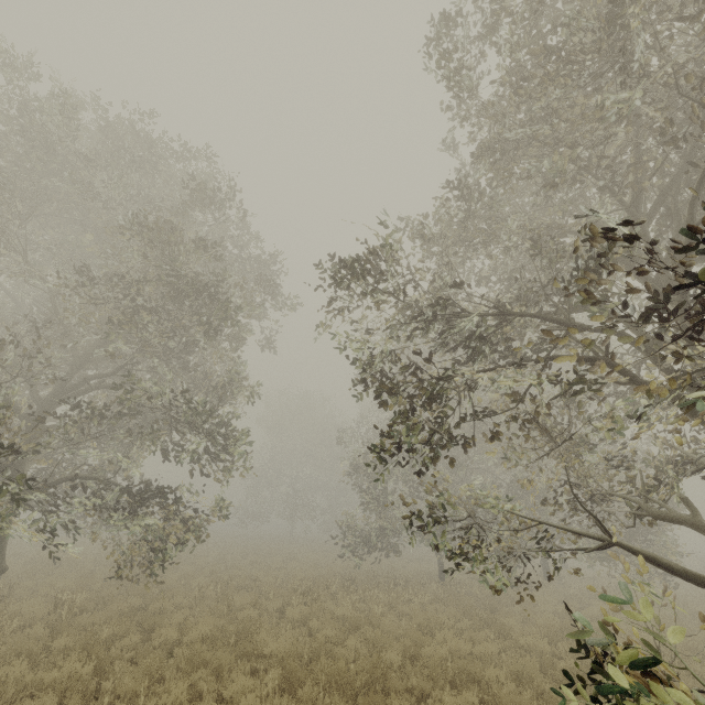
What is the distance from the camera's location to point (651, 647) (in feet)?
6.48

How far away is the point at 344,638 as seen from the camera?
9.29m

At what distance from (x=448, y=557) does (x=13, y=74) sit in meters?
15.3

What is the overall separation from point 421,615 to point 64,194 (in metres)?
18.0

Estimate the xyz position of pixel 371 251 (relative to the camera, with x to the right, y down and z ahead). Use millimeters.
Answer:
(260, -1357, 4746)

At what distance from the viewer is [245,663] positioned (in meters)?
7.06

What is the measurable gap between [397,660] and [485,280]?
371 inches

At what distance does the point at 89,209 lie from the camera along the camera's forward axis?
1120cm

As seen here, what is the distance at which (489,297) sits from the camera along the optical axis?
9.28 meters

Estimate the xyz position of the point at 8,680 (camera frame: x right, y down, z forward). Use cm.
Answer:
(-600, 571, 614)

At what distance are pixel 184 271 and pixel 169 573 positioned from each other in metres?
14.3

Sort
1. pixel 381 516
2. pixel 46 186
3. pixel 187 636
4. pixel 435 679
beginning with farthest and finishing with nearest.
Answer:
pixel 381 516 → pixel 46 186 → pixel 187 636 → pixel 435 679

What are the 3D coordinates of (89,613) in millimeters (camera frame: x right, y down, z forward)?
(-7331, 7269, 9836)

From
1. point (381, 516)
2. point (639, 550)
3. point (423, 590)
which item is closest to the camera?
point (639, 550)

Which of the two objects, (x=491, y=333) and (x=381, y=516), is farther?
(x=381, y=516)

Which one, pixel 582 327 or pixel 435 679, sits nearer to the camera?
pixel 582 327

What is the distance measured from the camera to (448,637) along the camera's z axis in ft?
29.2

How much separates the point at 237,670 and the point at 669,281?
34.5 feet

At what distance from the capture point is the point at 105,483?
351 inches

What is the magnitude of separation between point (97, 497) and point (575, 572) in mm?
10650

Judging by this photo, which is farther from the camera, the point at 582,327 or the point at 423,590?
the point at 423,590

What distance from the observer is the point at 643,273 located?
2.45m
